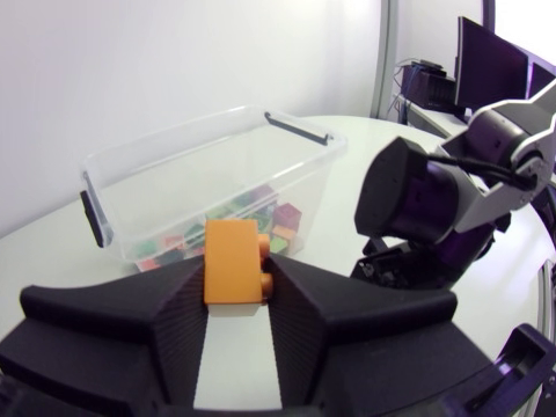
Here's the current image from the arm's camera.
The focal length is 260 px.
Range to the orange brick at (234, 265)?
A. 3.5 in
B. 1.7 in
A.
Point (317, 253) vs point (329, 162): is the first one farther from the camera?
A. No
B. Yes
B.
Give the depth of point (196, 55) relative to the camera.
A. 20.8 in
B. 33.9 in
A.
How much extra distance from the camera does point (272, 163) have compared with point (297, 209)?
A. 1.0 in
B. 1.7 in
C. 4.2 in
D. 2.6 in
C.
